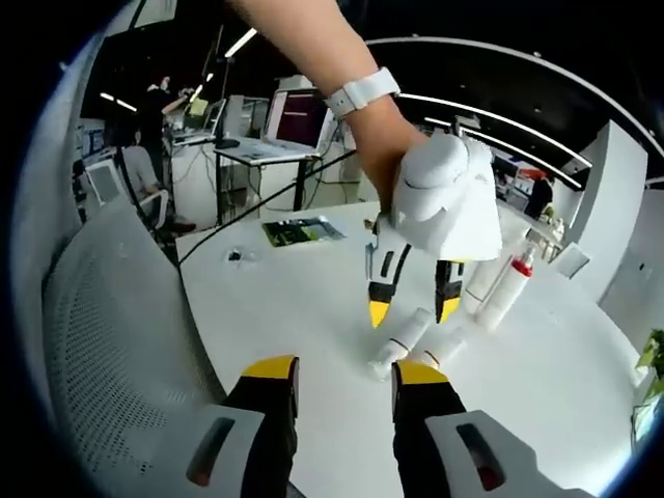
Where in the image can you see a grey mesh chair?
[104, 322]

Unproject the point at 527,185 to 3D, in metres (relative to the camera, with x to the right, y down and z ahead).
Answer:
(3.625, -1.497, 3.067)

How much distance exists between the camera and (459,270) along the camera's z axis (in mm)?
193

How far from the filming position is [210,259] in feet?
1.06

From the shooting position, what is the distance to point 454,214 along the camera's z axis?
10.1cm

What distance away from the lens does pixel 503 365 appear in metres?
0.24

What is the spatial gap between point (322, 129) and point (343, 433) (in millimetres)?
725

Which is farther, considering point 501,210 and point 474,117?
point 474,117

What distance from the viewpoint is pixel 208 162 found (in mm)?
1241

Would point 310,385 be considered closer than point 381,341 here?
Yes

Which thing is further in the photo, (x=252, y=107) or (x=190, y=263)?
(x=252, y=107)

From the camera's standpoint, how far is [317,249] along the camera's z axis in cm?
41.3

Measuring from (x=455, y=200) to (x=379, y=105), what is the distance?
0.11 metres

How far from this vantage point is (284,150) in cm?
63.9

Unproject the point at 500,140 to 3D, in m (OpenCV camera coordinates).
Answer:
(3.511, -2.715, 3.503)

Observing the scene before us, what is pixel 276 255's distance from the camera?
0.37m

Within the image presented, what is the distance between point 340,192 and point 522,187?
3631 millimetres

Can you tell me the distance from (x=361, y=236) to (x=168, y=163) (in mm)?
1646
